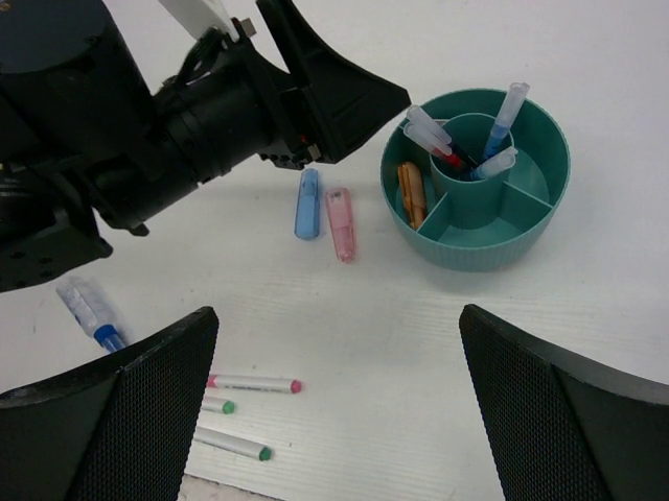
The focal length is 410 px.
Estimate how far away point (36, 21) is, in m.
0.181
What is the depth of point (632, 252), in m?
0.367
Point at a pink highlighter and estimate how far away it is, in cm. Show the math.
Pixel: (341, 223)
Edge pixels: (336, 188), (346, 263)
Size in pixels = sqrt((346 - 336)^2 + (263 - 188)^2) = 76 px
True size: about 8.6 cm
Depth = focal length * true size / size in pixels = 410 * 8.6 / 76 = 46.4 cm
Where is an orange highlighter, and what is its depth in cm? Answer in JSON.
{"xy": [413, 193], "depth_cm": 39.1}
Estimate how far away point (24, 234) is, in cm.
21.5
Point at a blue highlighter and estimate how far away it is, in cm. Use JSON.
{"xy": [307, 204], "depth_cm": 45.8}
